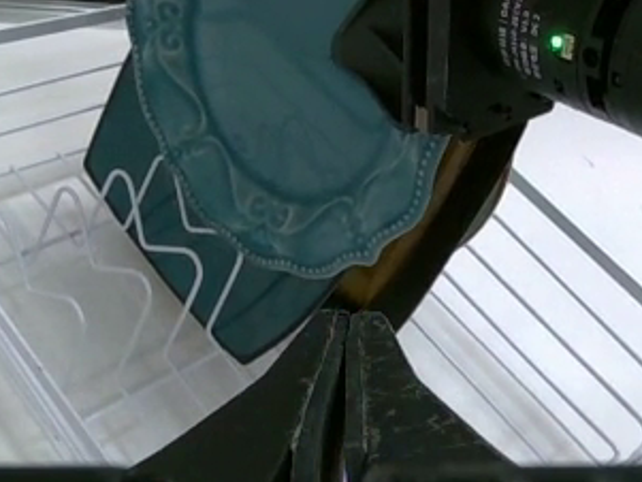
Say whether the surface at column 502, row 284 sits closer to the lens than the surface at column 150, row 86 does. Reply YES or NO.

NO.

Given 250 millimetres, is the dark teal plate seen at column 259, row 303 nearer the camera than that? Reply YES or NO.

NO.

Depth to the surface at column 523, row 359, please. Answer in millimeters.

563

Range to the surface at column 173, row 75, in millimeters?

427

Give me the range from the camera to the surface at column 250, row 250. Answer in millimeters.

429

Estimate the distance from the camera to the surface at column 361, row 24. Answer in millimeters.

328

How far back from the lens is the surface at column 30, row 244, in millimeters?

511

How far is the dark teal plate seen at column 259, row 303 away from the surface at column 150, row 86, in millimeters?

126

